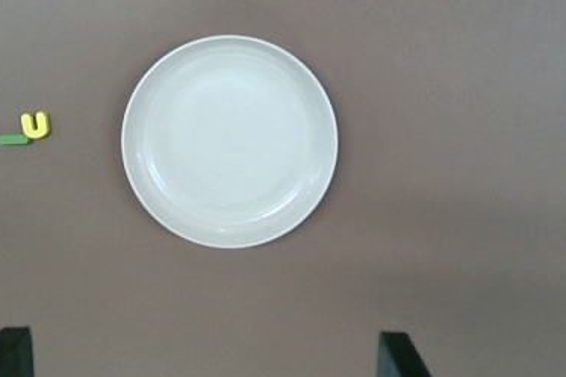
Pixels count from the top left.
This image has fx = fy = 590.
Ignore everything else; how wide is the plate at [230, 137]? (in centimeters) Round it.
About 20 centimeters, judging by the image.
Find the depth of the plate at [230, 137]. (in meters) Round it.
0.56 meters or so.
